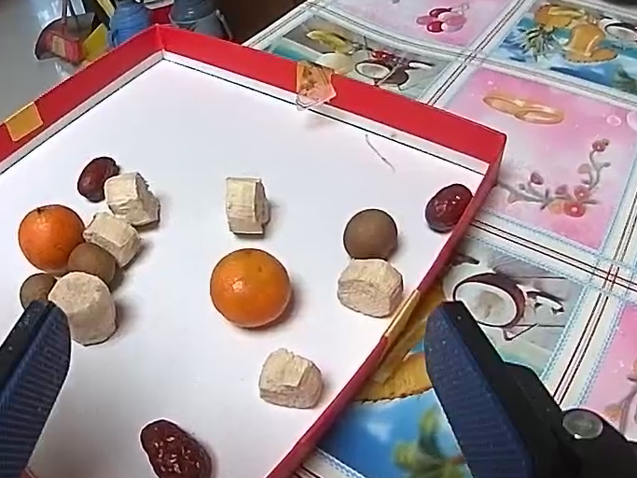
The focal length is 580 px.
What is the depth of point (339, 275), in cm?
24.9
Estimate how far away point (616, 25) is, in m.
0.390
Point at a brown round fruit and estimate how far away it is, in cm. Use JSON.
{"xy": [370, 237], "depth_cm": 24.4}
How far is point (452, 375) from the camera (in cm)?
9.9
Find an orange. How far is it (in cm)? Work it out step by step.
Pixel: (251, 283)
Opposite edges: (210, 288), (290, 288)
Size in pixels = 290 − 210 = 80 px
True size ≈ 3.2 cm
Depth = focal length × true size ÷ size in pixels = 580 × 3.2 ÷ 80 = 23.2 cm
